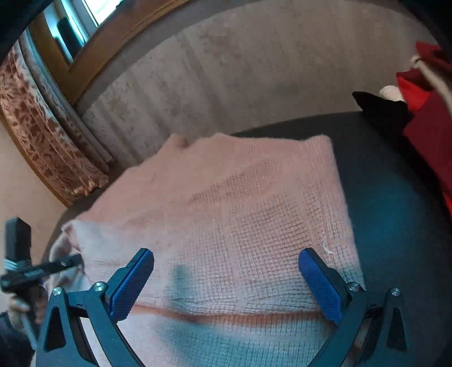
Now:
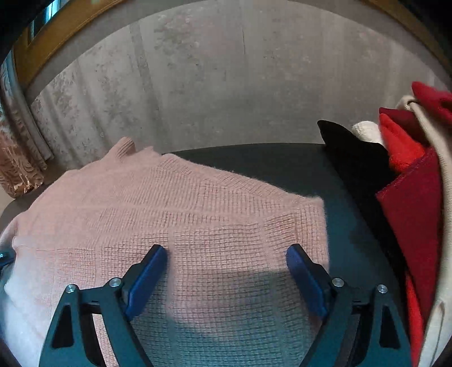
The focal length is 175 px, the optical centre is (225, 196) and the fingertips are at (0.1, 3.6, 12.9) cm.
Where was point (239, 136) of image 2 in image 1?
[289, 116]
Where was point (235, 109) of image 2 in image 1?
[284, 94]
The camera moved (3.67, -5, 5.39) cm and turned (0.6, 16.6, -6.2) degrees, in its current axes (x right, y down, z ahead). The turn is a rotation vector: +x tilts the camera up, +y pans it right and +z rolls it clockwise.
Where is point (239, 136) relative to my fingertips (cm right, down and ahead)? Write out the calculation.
Same point in image 1: (289, 116)
Lens distortion: too large to triangulate
Depth ≈ 34.0 cm
Right of the camera ≈ 2.8 cm
Down from the camera ≈ -12.2 cm
From the fingertips = (right, down, depth) - fingertips = (2.8, -12.2, 34.0) - (0.1, 3.6, 12.9) = (2.7, -15.8, 21.1) cm
Between the fingers? no
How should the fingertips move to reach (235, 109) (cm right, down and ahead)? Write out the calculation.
Same point in image 1: (284, 94)
Lens distortion: too large to triangulate
Depth ≈ 30.5 cm
Right of the camera ≈ 1.9 cm
Down from the camera ≈ -16.7 cm
From the fingertips = (right, down, depth) - fingertips = (1.9, -16.7, 30.5) - (0.1, 3.6, 12.9) = (1.8, -20.3, 17.6) cm
Between the fingers? no
